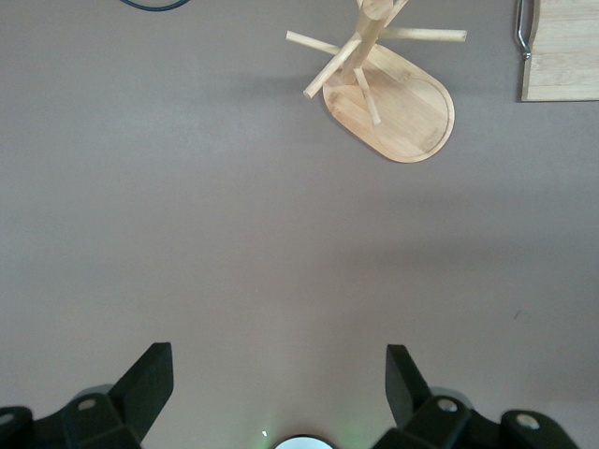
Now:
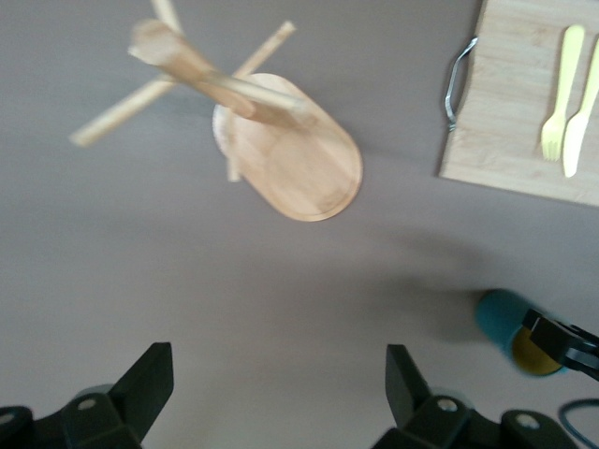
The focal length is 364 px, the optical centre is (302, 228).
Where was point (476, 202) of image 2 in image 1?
[557, 117]
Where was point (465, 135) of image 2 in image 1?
[541, 59]
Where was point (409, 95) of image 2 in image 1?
[484, 37]
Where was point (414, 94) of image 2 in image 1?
[488, 35]
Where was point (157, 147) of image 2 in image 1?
[276, 124]
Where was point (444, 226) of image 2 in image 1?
[531, 144]
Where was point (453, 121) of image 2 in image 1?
[527, 50]
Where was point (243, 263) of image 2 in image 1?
[363, 210]
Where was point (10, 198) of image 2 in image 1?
[160, 193]
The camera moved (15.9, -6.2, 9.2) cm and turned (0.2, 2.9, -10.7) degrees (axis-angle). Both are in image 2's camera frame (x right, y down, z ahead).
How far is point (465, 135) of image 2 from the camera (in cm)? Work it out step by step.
Same point in image 1: (541, 59)
Lens distortion: small
With the camera's turn undone = (541, 59) rotated by (-0.2, -2.9, 10.7) degrees = (541, 110)
Disparity in x = 541 - 465 = 76 px
Pixels from centre = 541 - 302 = 239 px
Depth = (focal length × move right - pixels from centre × move ahead) / disparity = (364 × 15.9 - 239 × 9.2) / 76 = (5787.6 - 2198.8) / 76 = 3588.8 / 76 = 47.2 cm
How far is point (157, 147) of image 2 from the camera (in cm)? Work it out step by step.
Same point in image 1: (276, 124)
Lens distortion: small
With the camera's turn undone = (276, 124) rotated by (-0.2, -2.9, 10.7) degrees = (277, 120)
Disparity in x = 277 - 157 = 120 px
Pixels from centre = 277 - 302 = -25 px
Depth = (focal length × move right - pixels from centre × move ahead) / disparity = (364 × 15.9 - (-25) × 9.2) / 120 = (5787.6 - (-230)) / 120 = 6017.6 / 120 = 50.1 cm
